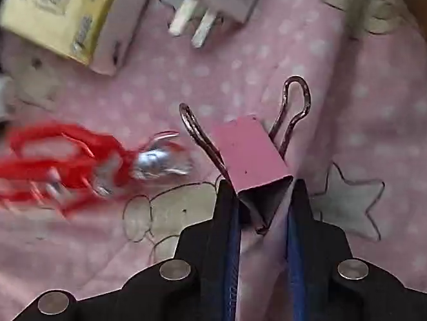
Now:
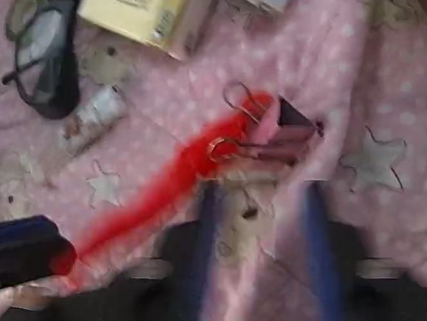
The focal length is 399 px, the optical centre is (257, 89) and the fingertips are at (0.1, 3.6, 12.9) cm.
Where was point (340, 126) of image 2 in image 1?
[303, 160]
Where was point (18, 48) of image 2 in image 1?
out of view
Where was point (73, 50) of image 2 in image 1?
out of view
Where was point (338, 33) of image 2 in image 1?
[304, 46]
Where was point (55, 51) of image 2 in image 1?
out of view
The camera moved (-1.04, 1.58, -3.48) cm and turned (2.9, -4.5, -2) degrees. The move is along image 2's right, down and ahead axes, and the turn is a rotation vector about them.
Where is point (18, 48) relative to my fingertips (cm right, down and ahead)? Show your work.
In image 1: out of view, so can't triangulate
Estimated depth: about 23.5 cm
Right of the camera: about -16.3 cm
Down from the camera: about -2.8 cm
Offset = (right, down, depth) - fingertips = (-16.3, -2.8, 23.5) - (0.1, 3.6, 12.9) = (-16.4, -6.4, 10.6) cm
Between the fingers? no
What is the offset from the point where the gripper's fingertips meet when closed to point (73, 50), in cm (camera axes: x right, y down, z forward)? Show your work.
In image 1: out of view, so can't triangulate
Estimated depth: about 22.1 cm
Right of the camera: about -11.1 cm
Down from the camera: about -2.4 cm
Offset = (right, down, depth) - fingertips = (-11.1, -2.4, 22.1) - (0.1, 3.6, 12.9) = (-11.2, -6.0, 9.2) cm
Between the fingers? no
